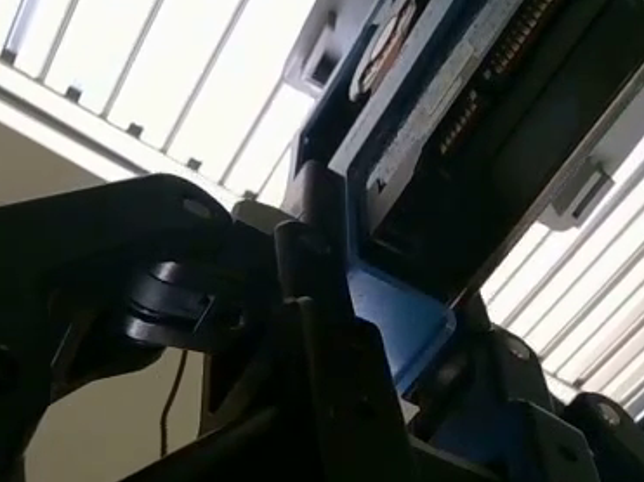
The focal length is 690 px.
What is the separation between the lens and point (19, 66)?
40.9 cm

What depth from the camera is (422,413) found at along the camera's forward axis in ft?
0.409

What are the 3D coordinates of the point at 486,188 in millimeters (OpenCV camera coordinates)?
(30, -10, 124)

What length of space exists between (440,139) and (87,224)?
0.063 meters

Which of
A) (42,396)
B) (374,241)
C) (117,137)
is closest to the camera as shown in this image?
(42,396)

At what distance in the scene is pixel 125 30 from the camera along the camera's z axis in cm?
39.7

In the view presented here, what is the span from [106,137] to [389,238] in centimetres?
33.7

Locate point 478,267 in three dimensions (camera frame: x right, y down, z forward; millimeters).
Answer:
(29, 5, 127)

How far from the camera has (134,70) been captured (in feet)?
1.335

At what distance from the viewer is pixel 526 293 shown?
1.518ft

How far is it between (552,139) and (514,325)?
0.374 metres

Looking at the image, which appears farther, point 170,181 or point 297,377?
point 170,181

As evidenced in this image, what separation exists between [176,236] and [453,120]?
54 millimetres

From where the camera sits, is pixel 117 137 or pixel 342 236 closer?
pixel 342 236

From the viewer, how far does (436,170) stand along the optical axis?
12.5 centimetres

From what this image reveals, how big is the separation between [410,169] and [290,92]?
0.291 m

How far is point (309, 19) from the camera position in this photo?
1.263 ft

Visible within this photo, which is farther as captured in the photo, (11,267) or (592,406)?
(592,406)

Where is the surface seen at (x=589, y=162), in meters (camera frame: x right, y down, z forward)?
(0.160, -0.047, 0.405)

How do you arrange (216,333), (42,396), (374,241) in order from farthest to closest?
(374,241)
(216,333)
(42,396)

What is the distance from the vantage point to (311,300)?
9.6cm

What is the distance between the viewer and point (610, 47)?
11.4cm

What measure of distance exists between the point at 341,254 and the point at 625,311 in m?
0.401
